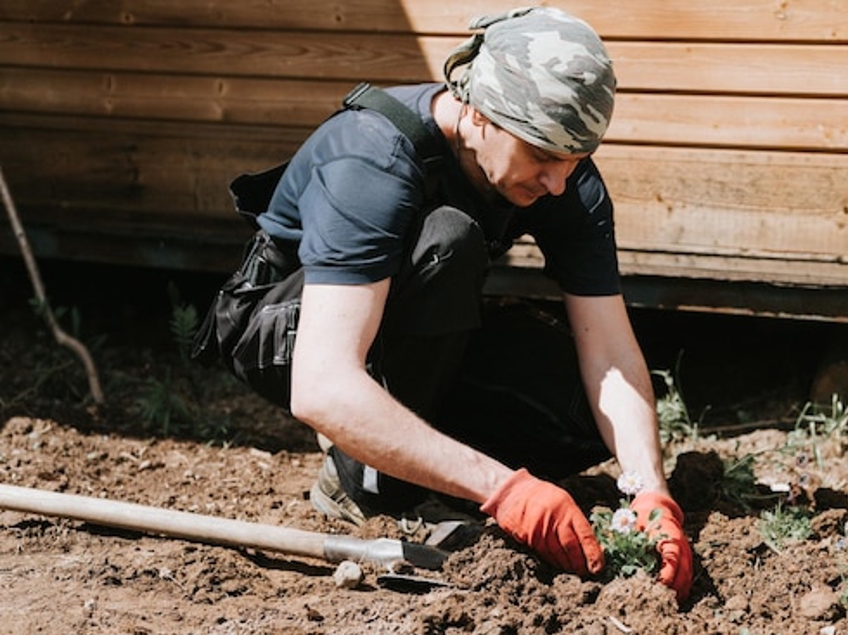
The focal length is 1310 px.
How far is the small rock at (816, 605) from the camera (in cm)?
320.9
